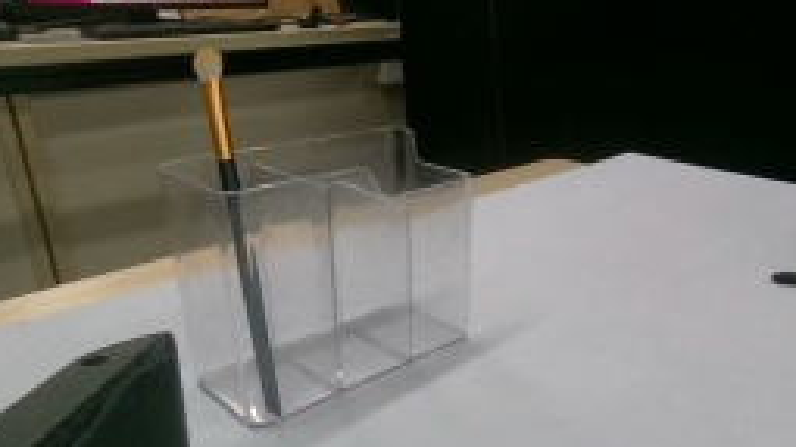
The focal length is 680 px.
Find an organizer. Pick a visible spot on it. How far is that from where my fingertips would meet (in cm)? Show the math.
Where the fingertips would meet: at (502, 357), depth ≈ 11.4 cm
Organizer: at (344, 273), depth ≈ 28.2 cm
Forward = object depth - fingertip depth = 28.2 - 11.4 = 16.8 cm
Right of the fingertips ≈ -5.1 cm
Down from the fingertips ≈ -2.4 cm
Straight-line distance = √(forward² + right² + down²) = √(16.8² + (-5.1)² + (-2.4)²) = 17.7 cm
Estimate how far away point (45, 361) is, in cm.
33.1
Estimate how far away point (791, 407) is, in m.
0.30
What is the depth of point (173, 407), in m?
0.09
